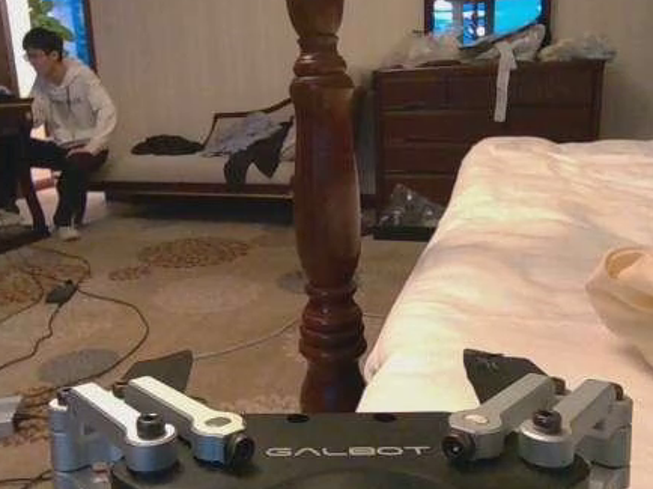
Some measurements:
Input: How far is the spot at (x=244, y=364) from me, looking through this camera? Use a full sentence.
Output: The depth of the spot at (x=244, y=364) is 6 feet.
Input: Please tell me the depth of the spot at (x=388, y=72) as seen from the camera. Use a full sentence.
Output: In camera coordinates, the spot at (x=388, y=72) has a depth of 11 feet.
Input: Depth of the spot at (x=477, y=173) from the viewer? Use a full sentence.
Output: The estimated depth of the spot at (x=477, y=173) from the camera is 4 feet.
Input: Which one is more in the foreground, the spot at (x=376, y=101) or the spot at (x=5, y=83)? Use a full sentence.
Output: In the depth comparison of the spot at (x=376, y=101) and the spot at (x=5, y=83), the closer one is the spot at (x=376, y=101).
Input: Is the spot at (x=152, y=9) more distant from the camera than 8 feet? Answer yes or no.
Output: yes
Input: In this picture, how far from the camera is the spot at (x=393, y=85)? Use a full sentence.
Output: In this image, the depth of the spot at (x=393, y=85) is roughly 11 feet.
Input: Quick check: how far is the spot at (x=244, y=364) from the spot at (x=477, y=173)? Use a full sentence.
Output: Taking depth into account, the spot at (x=244, y=364) and the spot at (x=477, y=173) are 3 feet apart.
